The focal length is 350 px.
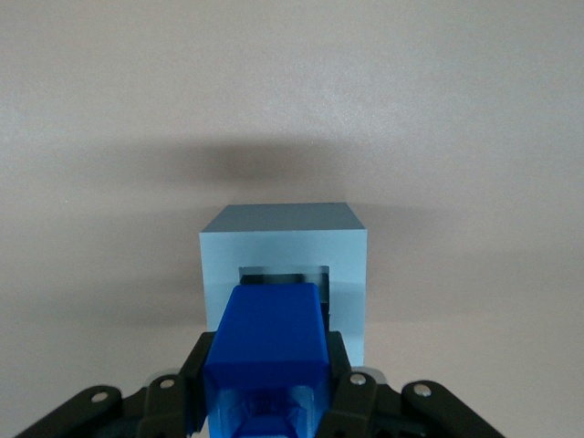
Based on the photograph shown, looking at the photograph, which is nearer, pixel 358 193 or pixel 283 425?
pixel 283 425

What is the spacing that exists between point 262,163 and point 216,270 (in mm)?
98

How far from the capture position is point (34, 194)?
0.263 metres

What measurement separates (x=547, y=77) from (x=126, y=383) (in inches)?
16.06

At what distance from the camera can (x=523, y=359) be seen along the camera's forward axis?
29.8 cm

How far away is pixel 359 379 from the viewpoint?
105 millimetres

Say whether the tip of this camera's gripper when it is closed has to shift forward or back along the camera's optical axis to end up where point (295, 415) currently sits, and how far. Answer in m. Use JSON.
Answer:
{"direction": "back", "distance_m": 0.035}

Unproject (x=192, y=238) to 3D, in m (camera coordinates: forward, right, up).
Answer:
(0.271, -0.080, -0.015)

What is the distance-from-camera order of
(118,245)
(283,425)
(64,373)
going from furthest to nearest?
(64,373), (118,245), (283,425)

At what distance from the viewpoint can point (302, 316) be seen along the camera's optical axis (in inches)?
6.14

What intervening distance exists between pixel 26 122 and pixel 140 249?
0.120 meters

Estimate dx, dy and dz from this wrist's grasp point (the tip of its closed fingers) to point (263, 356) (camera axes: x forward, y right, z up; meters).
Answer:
(-0.028, -0.002, 0.004)

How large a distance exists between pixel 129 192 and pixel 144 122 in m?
0.054

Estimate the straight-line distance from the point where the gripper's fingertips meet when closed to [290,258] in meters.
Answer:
0.048

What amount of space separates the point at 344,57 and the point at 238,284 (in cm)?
16.9

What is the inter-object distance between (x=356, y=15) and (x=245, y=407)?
24.1 cm

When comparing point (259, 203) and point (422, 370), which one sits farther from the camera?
point (422, 370)

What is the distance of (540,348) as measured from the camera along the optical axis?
0.969 ft

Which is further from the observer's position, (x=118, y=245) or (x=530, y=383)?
(x=530, y=383)

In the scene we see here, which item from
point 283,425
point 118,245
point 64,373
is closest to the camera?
point 283,425

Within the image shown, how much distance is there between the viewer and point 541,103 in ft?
0.821

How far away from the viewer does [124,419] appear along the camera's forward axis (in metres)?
0.098

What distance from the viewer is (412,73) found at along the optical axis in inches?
9.64

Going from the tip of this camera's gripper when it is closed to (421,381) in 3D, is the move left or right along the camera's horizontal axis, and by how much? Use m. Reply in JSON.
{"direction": "right", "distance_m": 0.046}

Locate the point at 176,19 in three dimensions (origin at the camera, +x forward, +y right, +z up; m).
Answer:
(0.236, -0.081, 0.136)

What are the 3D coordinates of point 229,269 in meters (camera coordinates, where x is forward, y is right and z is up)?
(0.191, -0.036, -0.027)

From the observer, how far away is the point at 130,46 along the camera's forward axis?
0.239 meters
